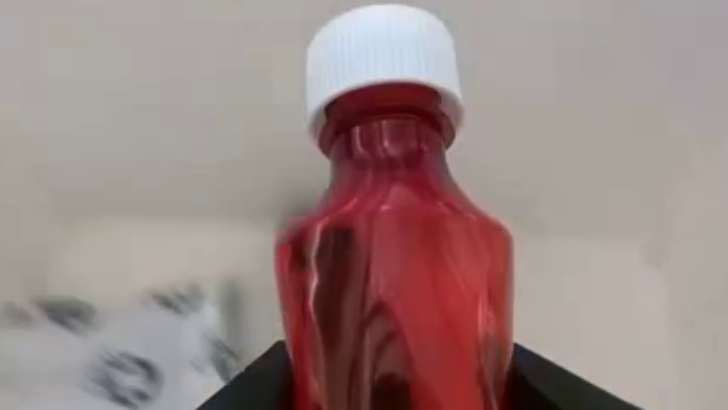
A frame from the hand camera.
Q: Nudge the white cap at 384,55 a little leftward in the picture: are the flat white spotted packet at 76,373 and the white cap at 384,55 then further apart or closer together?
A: closer together
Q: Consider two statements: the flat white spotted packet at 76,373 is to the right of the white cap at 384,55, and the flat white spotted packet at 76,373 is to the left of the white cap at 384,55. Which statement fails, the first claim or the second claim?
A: the first claim
